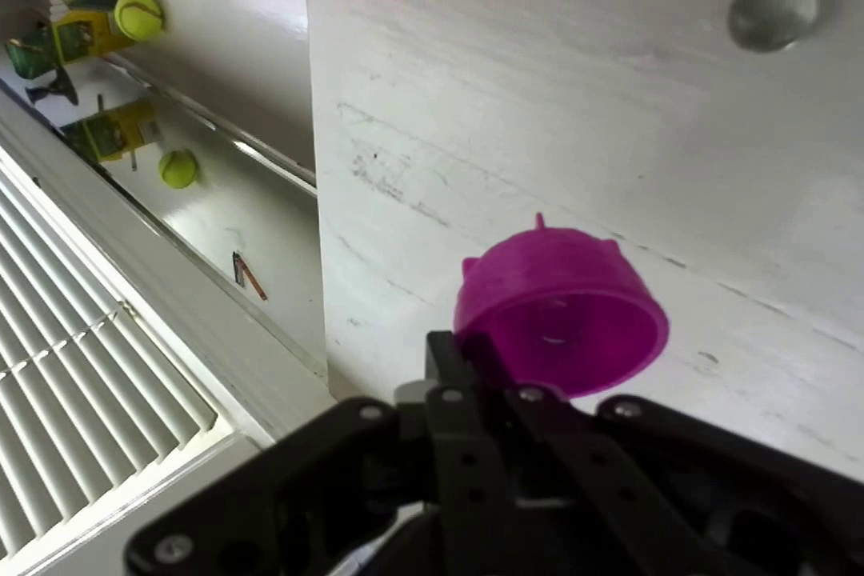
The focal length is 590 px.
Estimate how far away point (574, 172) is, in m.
0.216
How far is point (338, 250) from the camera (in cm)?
37.4
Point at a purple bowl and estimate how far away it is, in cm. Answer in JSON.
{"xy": [544, 264], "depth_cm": 15.1}
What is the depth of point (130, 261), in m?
0.590
